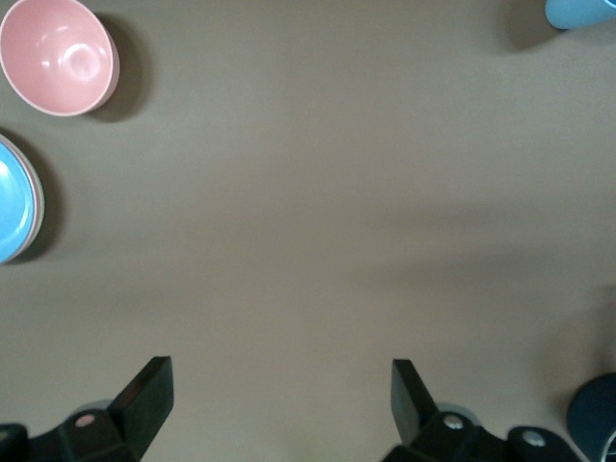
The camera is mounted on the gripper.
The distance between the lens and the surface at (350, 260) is 543 mm.
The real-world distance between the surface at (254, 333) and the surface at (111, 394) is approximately 265 mm.
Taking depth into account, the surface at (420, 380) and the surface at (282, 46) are 461 mm apart.
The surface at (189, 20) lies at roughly 475 mm from the camera.
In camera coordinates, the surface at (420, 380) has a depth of 130 mm.
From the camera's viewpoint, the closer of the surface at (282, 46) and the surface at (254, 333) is the surface at (282, 46).
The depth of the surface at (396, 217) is 528 mm.
